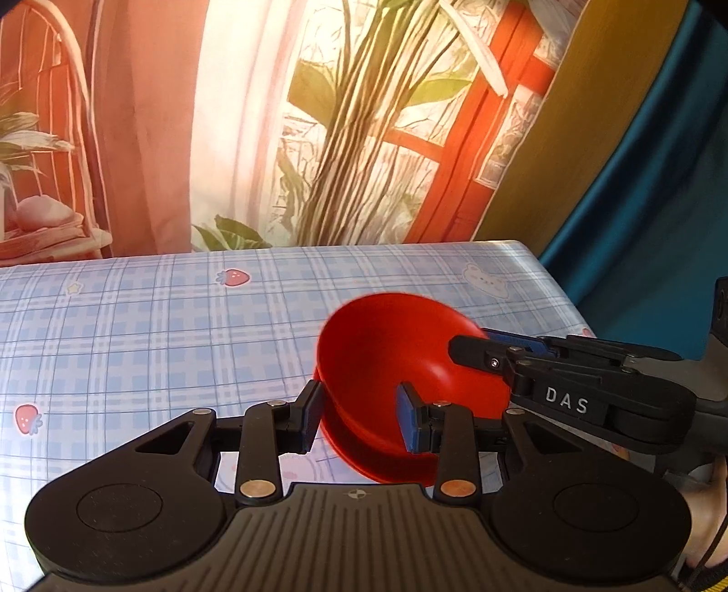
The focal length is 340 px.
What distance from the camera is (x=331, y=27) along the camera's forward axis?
0.23 m

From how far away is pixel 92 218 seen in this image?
0.30 m

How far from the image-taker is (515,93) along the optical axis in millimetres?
305

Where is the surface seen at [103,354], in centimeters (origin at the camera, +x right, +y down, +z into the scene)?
(-18.8, 3.5, 20.0)

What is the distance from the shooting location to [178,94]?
23.7cm

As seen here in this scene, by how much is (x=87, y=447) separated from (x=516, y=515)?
0.23 m

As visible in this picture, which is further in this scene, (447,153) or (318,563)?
(447,153)

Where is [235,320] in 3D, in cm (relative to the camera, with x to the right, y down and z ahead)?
(-9.6, 1.1, 25.8)

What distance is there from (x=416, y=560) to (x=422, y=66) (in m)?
0.36

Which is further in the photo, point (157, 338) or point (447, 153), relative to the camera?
point (447, 153)

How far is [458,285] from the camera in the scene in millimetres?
367

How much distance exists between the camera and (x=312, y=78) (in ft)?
0.87

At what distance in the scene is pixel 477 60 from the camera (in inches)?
10.61

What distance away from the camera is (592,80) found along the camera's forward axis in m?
0.32

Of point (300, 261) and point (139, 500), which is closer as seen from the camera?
point (139, 500)

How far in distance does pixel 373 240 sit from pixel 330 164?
12.7cm

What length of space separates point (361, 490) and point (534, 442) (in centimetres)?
5.0
